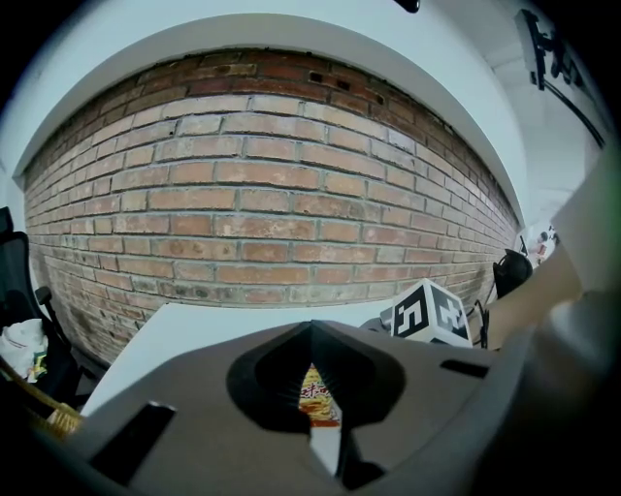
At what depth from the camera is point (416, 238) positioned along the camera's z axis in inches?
17.06

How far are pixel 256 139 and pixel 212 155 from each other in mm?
104

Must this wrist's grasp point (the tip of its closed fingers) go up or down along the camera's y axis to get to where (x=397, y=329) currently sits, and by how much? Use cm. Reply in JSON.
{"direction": "down", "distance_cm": 3.5}

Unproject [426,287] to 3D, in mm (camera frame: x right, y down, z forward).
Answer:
(120, 39, 125)

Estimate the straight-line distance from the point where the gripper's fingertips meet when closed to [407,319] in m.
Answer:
0.098

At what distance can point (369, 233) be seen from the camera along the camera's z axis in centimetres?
38.6

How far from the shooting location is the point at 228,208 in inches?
11.63

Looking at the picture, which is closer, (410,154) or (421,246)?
(410,154)

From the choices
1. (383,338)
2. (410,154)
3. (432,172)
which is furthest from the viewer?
(432,172)

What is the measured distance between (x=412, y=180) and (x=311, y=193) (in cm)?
33.0

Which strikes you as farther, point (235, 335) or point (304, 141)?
point (304, 141)

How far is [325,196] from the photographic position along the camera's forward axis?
0.335m

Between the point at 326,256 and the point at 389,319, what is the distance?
232 mm

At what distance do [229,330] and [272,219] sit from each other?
269mm

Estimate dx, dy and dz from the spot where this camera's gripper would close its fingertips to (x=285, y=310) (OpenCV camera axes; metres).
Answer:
(-0.072, 0.113, 0.267)

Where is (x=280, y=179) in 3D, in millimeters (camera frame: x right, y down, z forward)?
(-63, -155, 305)

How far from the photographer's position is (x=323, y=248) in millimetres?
366

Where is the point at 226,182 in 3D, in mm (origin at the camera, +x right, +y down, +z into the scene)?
(-181, -146, 280)

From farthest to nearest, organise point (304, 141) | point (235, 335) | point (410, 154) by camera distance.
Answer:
1. point (410, 154)
2. point (304, 141)
3. point (235, 335)

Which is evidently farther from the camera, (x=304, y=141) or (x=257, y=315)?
(x=257, y=315)

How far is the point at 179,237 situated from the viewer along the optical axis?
282 millimetres

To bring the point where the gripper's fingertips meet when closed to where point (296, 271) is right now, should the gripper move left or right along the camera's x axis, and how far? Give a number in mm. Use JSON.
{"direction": "left", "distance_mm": 41}

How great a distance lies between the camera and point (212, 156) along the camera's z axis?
0.846ft

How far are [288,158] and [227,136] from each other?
5.91 inches

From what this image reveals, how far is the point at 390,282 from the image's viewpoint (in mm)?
450

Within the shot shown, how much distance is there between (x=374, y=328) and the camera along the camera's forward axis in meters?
0.206

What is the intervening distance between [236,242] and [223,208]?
82 millimetres
